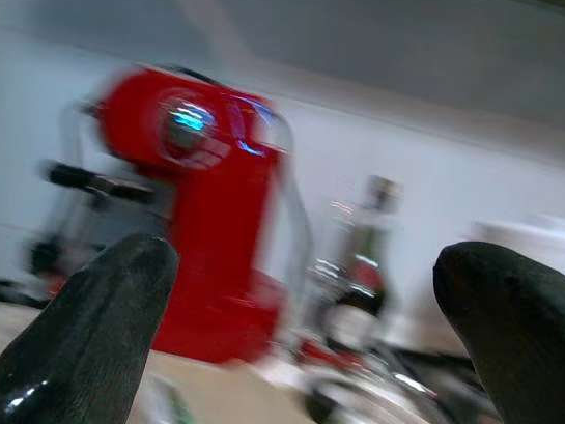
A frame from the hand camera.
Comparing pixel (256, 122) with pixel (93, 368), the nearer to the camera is pixel (93, 368).
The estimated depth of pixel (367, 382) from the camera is 18.7 inches.
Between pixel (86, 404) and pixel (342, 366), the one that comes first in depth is pixel (86, 404).
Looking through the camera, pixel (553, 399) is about 2.6 inches away.
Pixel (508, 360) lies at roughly 3.0 inches from the camera.
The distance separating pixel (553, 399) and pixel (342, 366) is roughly 18.3 inches.
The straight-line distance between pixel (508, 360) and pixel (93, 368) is 2.8 inches.
